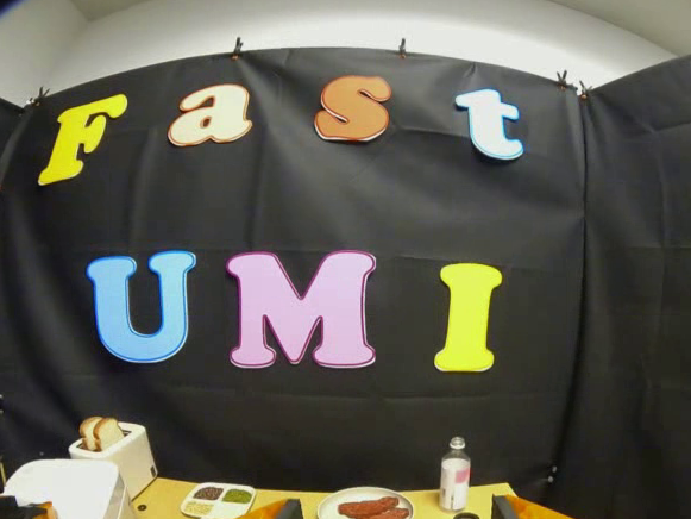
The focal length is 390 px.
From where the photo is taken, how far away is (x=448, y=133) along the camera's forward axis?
106.7cm

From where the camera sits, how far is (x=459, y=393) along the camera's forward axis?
0.882 m

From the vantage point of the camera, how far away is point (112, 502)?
39.3 centimetres

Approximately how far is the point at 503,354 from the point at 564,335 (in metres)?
0.217

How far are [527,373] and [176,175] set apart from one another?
1.140 meters

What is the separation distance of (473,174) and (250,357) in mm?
829

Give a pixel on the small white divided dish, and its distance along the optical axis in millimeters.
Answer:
[217,500], 657 millimeters

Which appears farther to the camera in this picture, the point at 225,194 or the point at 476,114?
the point at 476,114

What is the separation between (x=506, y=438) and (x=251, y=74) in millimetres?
1420

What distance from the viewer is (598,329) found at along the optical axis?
906 millimetres

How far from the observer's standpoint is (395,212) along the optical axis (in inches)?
38.70

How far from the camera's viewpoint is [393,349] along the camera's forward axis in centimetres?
90.0

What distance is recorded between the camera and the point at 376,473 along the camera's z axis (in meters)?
0.829

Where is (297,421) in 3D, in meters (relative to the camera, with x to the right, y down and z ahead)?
(-0.128, 0.446, 0.858)

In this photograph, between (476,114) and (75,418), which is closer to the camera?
(75,418)

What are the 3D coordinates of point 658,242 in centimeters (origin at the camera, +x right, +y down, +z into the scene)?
(84.8, -10.8, 79.9)

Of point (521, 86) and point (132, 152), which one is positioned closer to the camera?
point (132, 152)

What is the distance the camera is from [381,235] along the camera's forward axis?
96.4 centimetres
